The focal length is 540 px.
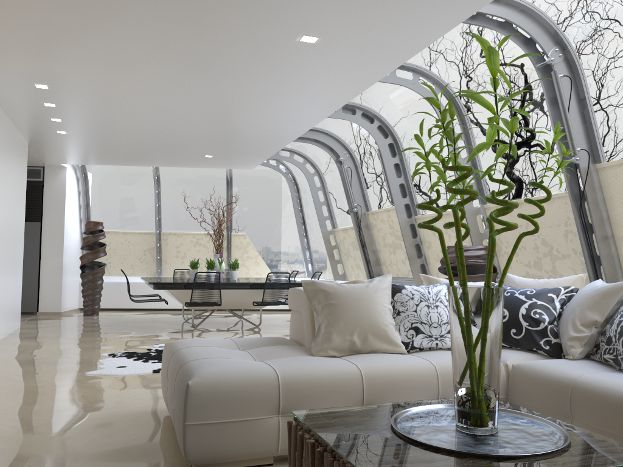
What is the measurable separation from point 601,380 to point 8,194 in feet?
23.8

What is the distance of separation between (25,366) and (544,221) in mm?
5306

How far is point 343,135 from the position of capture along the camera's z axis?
873 cm

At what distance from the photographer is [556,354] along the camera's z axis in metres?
3.28

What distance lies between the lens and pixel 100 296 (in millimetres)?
10392

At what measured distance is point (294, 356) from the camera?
319 cm

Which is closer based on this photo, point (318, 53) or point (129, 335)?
point (318, 53)

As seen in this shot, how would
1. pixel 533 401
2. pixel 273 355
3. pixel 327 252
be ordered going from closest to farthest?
pixel 533 401
pixel 273 355
pixel 327 252

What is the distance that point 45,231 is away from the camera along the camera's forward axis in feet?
34.6

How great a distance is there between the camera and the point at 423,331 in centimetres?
338

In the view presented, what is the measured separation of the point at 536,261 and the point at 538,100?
1.65 metres

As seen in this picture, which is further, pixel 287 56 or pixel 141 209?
pixel 141 209

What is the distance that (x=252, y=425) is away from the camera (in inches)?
103

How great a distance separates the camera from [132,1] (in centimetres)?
390

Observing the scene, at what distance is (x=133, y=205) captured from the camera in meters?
11.8

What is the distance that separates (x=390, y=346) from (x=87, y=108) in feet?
16.9

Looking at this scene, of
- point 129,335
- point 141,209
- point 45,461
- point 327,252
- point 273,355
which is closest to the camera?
point 45,461

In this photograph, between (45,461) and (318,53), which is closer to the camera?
(45,461)

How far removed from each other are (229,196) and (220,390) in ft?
30.4

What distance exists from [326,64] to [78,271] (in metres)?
8.47

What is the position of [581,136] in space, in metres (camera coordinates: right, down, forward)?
(2.35, -0.84, 4.69)

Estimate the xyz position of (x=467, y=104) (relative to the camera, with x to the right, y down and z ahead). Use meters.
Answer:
(1.76, -1.46, 6.08)

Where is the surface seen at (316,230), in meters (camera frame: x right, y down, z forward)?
(0.10, -0.07, 11.66)
